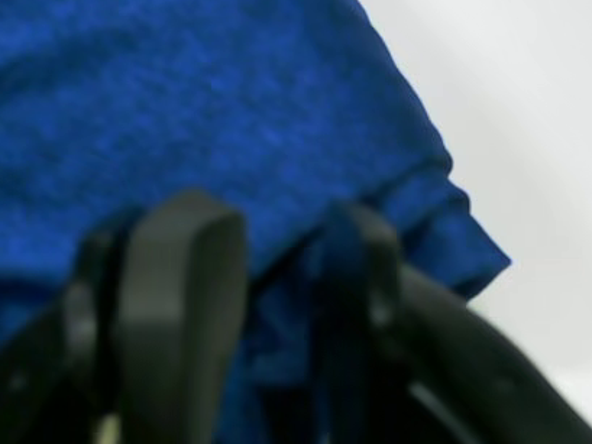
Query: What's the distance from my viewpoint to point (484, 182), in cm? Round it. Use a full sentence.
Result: The distance from the camera to point (484, 182) is 19cm.
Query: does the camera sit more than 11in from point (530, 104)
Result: No
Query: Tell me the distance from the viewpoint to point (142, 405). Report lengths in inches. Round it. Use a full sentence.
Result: From the viewpoint of this photo, point (142, 405) is 3in away.
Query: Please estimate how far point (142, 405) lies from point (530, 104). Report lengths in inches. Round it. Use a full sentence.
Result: The distance separating point (142, 405) and point (530, 104) is roughly 5in.
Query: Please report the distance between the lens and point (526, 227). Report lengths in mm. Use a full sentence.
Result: Measured from the camera, point (526, 227) is 189mm away.
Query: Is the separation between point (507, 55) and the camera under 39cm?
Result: Yes
